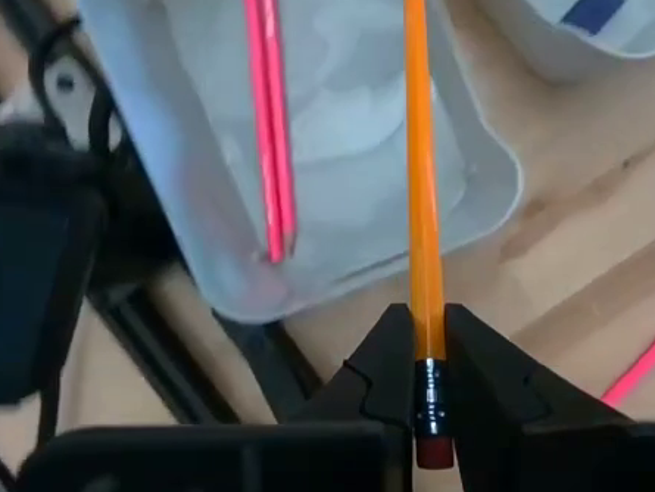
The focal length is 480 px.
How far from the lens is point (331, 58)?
260mm

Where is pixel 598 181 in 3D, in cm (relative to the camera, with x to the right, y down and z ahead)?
(15.0, -3.6, 24.8)

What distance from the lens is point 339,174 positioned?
266 mm

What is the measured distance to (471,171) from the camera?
249 mm

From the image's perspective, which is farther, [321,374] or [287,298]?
[321,374]

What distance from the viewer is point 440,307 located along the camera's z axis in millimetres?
100

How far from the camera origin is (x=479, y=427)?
2.78 inches

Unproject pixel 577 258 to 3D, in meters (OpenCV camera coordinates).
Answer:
(0.141, 0.007, 0.253)

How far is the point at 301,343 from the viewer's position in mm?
278

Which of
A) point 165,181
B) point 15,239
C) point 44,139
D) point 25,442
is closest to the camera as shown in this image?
point 15,239

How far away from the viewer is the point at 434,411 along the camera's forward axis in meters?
0.088

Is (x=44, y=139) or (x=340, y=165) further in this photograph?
(x=340, y=165)

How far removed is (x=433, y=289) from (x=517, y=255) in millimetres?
177

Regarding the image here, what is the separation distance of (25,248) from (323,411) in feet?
0.353

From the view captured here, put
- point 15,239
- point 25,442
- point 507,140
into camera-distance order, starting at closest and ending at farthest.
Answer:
point 15,239 < point 507,140 < point 25,442

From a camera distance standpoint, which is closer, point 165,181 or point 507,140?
point 165,181

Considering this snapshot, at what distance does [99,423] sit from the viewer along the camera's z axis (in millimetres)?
286

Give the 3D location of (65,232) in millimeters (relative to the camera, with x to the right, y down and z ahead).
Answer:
(-71, -4, 139)

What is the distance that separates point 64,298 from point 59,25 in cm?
18.5

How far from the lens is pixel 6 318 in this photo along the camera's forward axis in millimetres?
136

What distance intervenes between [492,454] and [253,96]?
0.235m

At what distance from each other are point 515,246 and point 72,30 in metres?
0.263

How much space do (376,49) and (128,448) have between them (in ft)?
0.834
